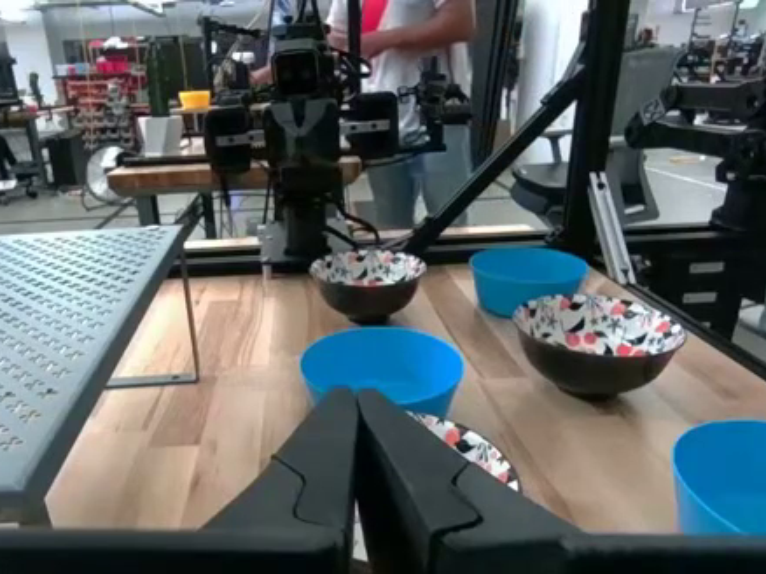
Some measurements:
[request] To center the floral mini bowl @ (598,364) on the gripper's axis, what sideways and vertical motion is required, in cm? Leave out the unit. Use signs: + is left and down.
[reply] [-19.2, 11.0]
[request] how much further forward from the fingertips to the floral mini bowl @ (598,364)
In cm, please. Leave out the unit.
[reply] 26.7
